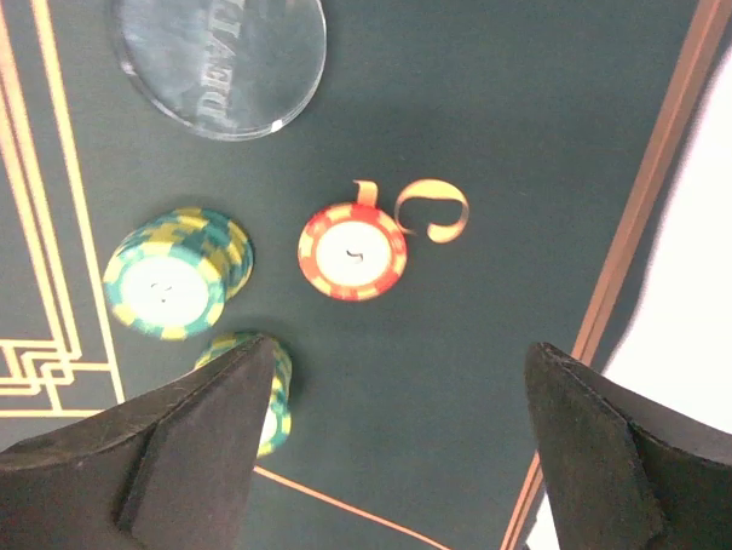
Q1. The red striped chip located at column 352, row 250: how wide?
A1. That'd be about 4.1 centimeters.

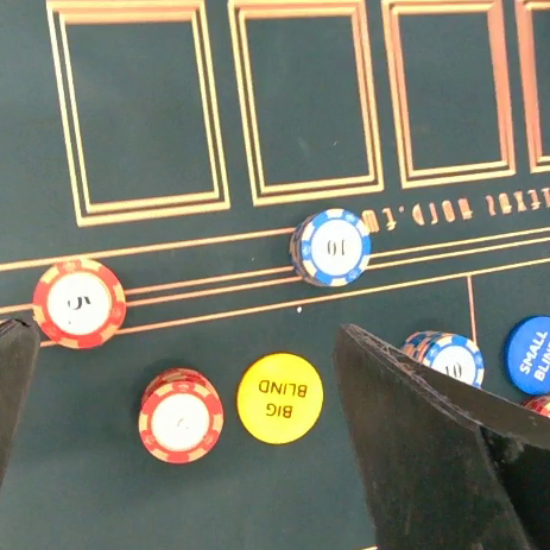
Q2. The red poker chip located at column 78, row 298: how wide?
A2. That'd be about 4.1 centimeters.

